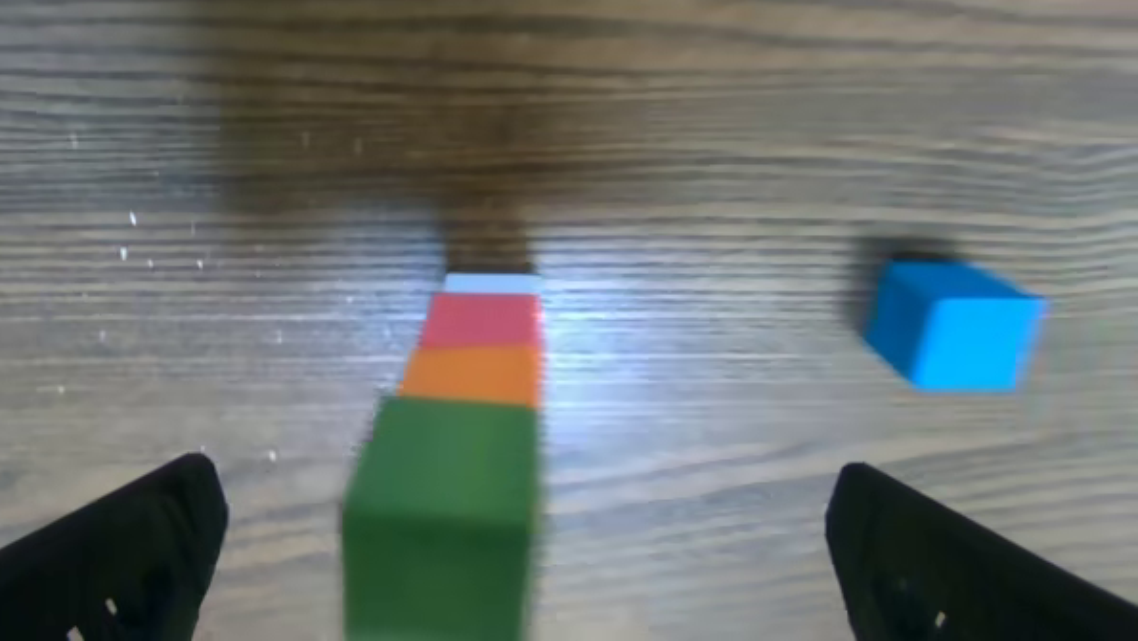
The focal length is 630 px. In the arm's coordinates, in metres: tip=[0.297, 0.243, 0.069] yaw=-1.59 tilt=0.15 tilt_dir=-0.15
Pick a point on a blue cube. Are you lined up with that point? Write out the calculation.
Blue cube: pixel (953, 322)
Where the gripper would land: (525, 495)
Offset right in the image ≈ 0.107 m
Offset up in the image ≈ 0.008 m
Image right, in the arm's axes = (cos(yaw), sin(yaw)) = (cos(-1.59), sin(-1.59)) = (-0.019, -1.000)
Image up, in the arm's axes = (-sin(yaw), cos(yaw)) = (1.000, -0.019)
Move = offset right × image right + offset up × image up = 0.107 × (-0.019, -1.000) + 0.008 × (1.000, -0.019) = (0.006, -0.107) m
Goal = tip + move = (0.297, 0.243) + (0.006, -0.107) = (0.303, 0.136) m
Length of the move = √(0.006² + (-0.107)²) = 0.107 m
Lined up (within 0.02 m)? 0.107 ≥ 0.02, so no
